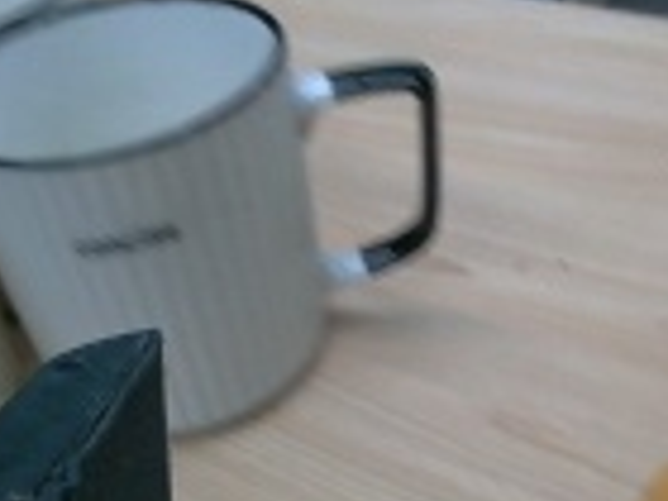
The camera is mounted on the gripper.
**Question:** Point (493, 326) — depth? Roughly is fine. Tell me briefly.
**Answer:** 31 cm or so.

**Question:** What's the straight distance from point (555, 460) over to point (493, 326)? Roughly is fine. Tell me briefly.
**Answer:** Around 5 cm, point to point.

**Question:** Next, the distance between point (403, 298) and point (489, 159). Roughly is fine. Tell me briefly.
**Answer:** roughly 8 cm

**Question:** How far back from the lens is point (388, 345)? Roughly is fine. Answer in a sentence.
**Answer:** Its depth is about 31 cm.

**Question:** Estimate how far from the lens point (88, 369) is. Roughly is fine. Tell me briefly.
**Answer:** 9 cm, roughly.

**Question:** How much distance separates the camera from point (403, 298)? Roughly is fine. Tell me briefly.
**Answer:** Depth: 33 cm.

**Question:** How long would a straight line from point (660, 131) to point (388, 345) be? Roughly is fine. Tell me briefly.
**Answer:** Roughly 15 cm.

